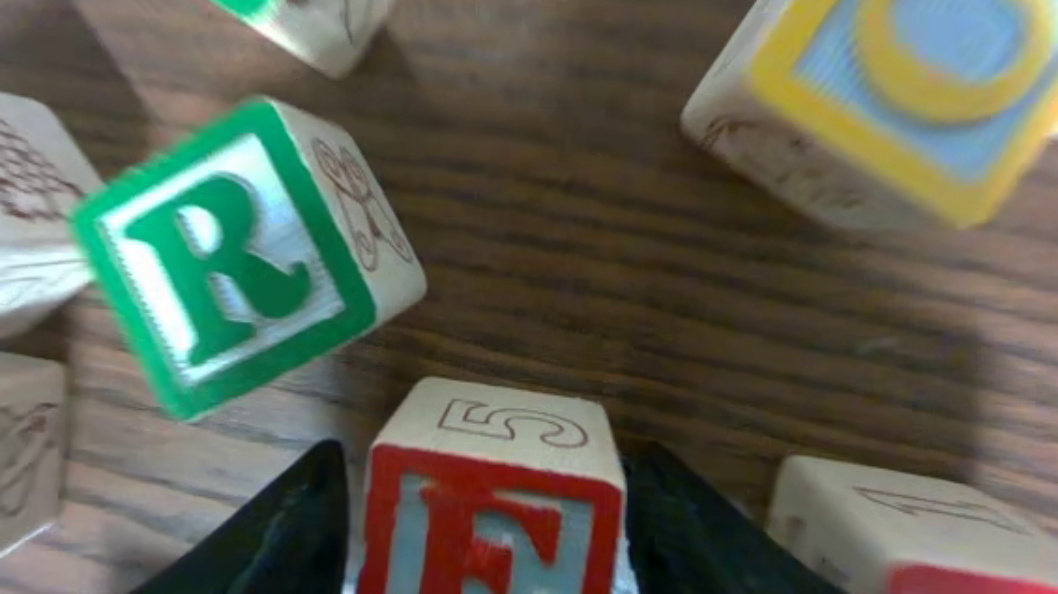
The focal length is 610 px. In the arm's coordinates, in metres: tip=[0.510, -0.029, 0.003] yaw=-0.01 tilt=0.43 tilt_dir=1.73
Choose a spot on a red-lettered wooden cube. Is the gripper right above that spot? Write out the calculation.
Red-lettered wooden cube: at (497, 473)
Spot straight below the gripper: (475, 476)
Error right in the image ≈ 0.005 m
Error up in the image ≈ 0.011 m
Image right, in the arm's axes = (cos(yaw), sin(yaw)) = (cos(-0.01), sin(-0.01)) = (1.000, -0.010)
Image up, in the arm's axes = (-sin(yaw), cos(yaw)) = (0.010, 1.000)
Move = error right · image right + error up · image up = 0.005 · (1.000, -0.010) + 0.011 · (0.010, 1.000) = (0.005, 0.011) m
Target = tip + move = (0.510, -0.029) + (0.005, 0.011) = (0.515, -0.018) m
Distance to move = √(0.005² + 0.011²) = 0.012 m
Lined up (within 0.02 m)? 0.012 < 0.02, so yes
